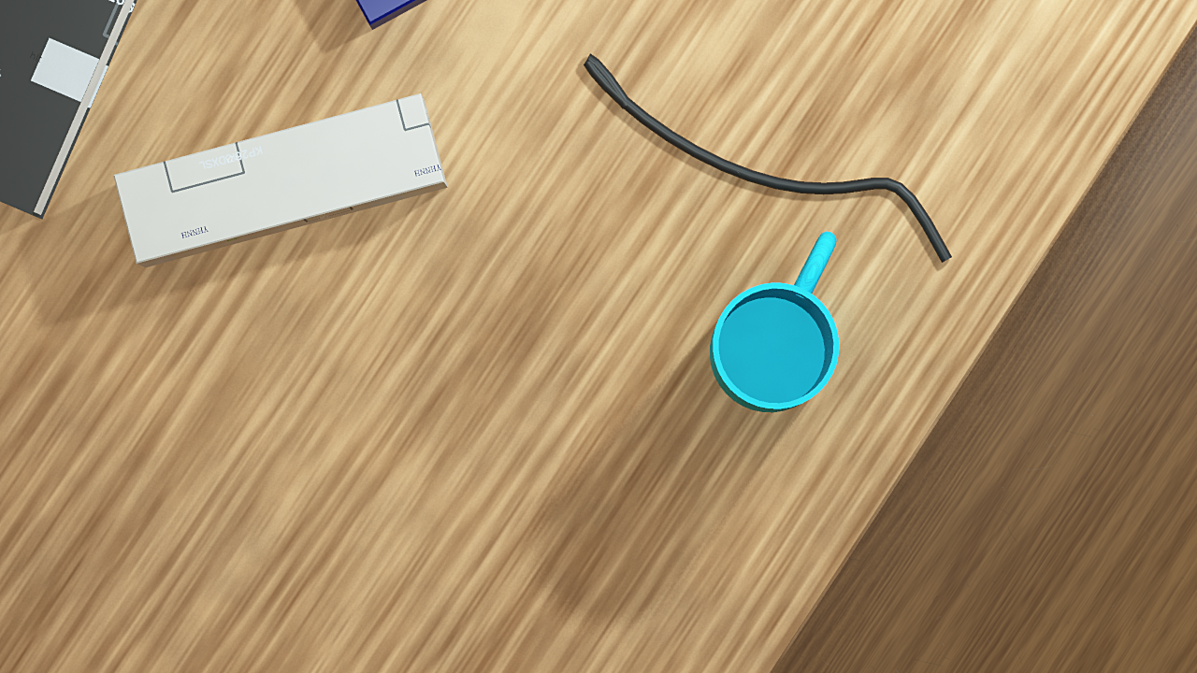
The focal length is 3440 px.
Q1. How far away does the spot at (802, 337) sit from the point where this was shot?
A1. 1.88 m.

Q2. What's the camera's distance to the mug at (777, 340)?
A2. 1.88 m.

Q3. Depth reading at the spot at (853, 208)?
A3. 1.89 m.

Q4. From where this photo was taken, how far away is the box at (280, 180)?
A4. 1.86 m.

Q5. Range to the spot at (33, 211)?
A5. 1.86 m.

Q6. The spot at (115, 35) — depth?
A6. 1.89 m.

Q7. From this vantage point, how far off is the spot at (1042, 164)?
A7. 1.89 m.

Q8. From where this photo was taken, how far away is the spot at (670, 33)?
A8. 1.90 m.

